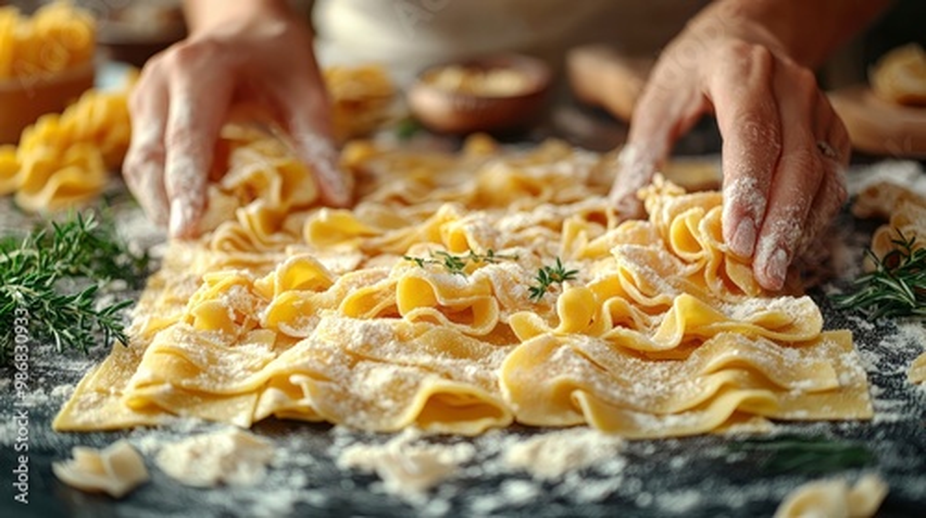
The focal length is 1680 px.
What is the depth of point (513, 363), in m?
0.744
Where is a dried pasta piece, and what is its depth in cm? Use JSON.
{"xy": [104, 468], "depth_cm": 69.5}
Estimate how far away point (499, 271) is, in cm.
80.0
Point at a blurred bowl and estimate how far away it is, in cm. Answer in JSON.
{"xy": [480, 95], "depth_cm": 114.6}
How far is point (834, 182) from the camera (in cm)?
85.6
